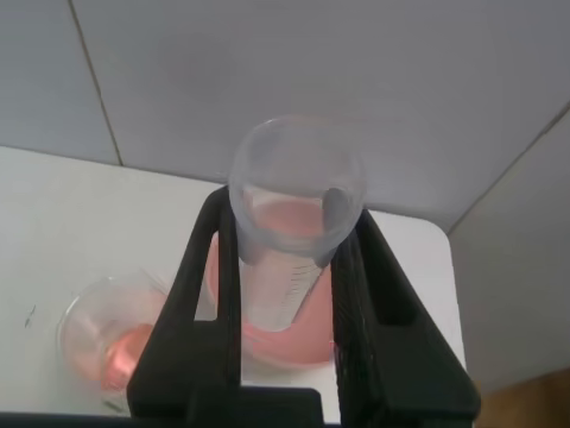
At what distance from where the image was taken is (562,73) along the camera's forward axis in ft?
0.998

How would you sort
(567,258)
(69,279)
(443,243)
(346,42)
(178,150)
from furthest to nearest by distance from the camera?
(567,258), (443,243), (178,150), (69,279), (346,42)

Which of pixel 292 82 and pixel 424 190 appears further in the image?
pixel 424 190

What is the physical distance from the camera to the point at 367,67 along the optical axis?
12.31 inches

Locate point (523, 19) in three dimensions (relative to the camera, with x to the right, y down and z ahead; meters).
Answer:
(0.160, -0.131, 0.275)

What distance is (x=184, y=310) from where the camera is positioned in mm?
82

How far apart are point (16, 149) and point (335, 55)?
15.24 inches

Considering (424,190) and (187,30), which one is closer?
(187,30)

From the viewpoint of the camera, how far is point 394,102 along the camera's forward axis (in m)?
0.338

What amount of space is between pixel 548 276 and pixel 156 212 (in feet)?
1.671

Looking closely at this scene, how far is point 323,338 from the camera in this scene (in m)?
0.339

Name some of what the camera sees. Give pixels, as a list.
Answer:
- tube [284, 283]

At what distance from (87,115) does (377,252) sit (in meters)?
0.379

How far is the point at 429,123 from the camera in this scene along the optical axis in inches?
13.87

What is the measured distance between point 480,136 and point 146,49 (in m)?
0.301

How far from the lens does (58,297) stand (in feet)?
1.132

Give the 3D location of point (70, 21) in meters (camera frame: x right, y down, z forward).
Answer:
(-0.175, -0.157, 0.299)

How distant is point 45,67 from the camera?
0.337 meters
